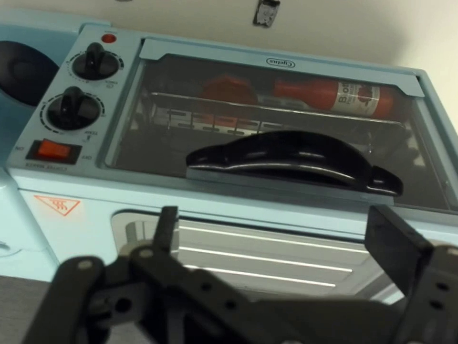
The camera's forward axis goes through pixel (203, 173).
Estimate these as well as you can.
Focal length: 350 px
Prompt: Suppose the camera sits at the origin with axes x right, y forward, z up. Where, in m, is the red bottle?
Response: (0.120, 0.296, 0.064)

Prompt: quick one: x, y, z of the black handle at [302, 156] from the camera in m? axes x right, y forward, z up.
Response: (0.059, 0.209, 0.010)

